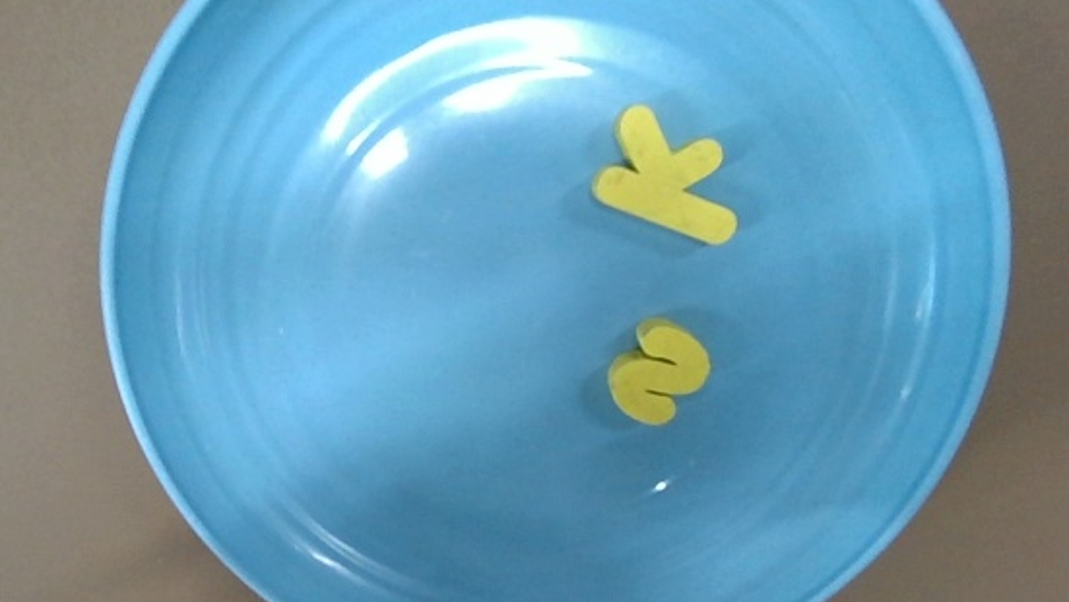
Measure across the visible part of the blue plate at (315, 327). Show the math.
Physical size: about 19.5 cm
Edge pixels: (105, 315), (1002, 315)
Size in the image = 1002 - 105 = 897 px
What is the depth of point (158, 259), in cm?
17.3
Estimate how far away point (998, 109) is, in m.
0.166
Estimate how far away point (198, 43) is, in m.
0.151
